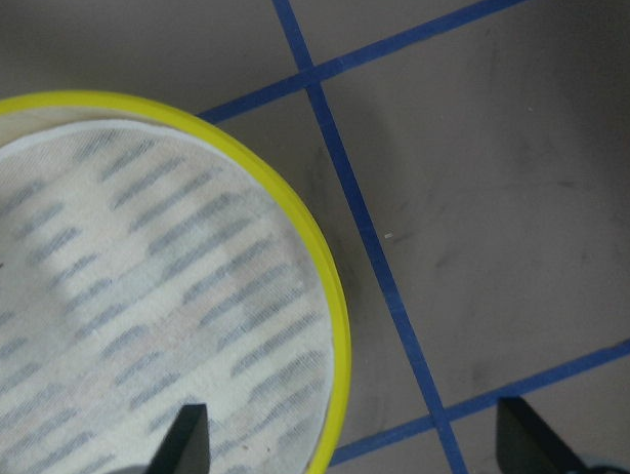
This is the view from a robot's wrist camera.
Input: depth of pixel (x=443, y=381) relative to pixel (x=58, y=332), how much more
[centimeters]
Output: Around 8.3 cm deeper.
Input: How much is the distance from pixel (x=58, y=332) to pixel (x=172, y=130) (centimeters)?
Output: Straight line: 11.1 cm.
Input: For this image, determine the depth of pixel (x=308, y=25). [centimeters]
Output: Estimated at 30.2 cm.
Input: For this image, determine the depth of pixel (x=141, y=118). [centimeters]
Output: That's 20.4 cm.
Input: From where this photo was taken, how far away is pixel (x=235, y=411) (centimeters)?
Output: 22.5 cm.
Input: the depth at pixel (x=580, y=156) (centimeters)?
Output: Maybe 30.2 cm.
